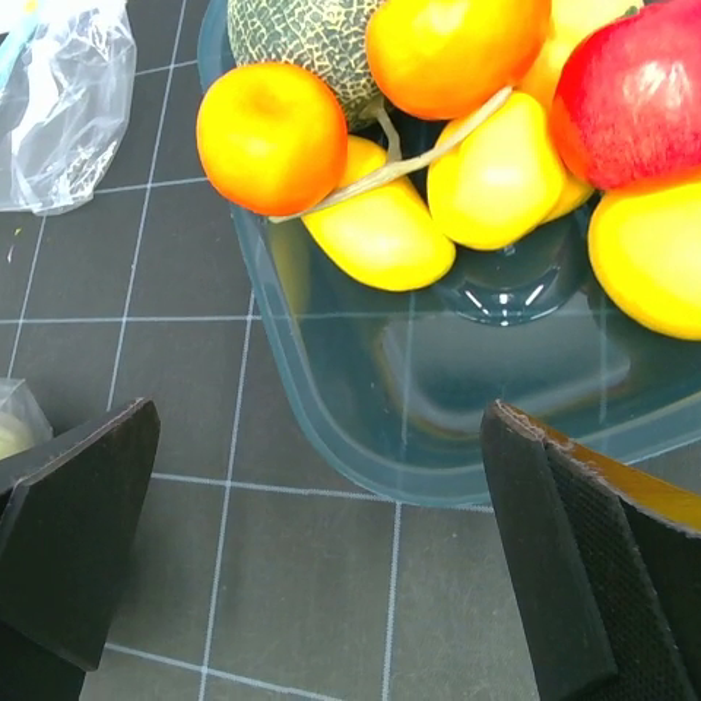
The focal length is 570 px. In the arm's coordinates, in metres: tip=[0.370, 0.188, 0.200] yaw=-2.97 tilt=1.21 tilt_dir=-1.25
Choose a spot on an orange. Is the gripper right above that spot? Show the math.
Orange: at (270, 127)
Going straight down, the gripper lands at: (410, 462)
Error right in the picture ≈ -0.047 m
Error up in the picture ≈ 0.146 m
Picture right, in the arm's axes = (cos(yaw), sin(yaw)) = (cos(-2.97), sin(-2.97)) = (-0.985, -0.171)
Picture up, in the arm's axes = (-sin(yaw), cos(yaw)) = (0.171, -0.985)
Move = error right · picture right + error up · picture up = -0.047 · (-0.985, -0.171) + 0.146 · (0.171, -0.985) = (0.071, -0.136) m
New position = tip + move = (0.370, 0.188) + (0.071, -0.136) = (0.441, 0.052) m
Length of the move = √(0.071² + (-0.136)²) = 0.153 m
Lined up (within 0.02 m)? 0.153 ≥ 0.02, so no
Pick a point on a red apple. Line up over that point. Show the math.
Red apple: at (660, 95)
Going straight down, the gripper lands at: (410, 462)
Error right in the picture ≈ 0.110 m
Error up in the picture ≈ 0.130 m
Picture right, in the arm's axes = (cos(yaw), sin(yaw)) = (cos(-2.97), sin(-2.97)) = (-0.985, -0.171)
Picture up, in the arm's axes = (-sin(yaw), cos(yaw)) = (0.171, -0.985)
Move = error right · picture right + error up · picture up = 0.110 · (-0.985, -0.171) + 0.130 · (0.171, -0.985) = (-0.086, -0.147) m
New position = tip + move = (0.370, 0.188) + (-0.086, -0.147) = (0.284, 0.041) m
Length of the move = √((-0.086)² + (-0.147)²) = 0.170 m
Lined up to begin with (within 0.02 m)? 0.170 ≥ 0.02, so no
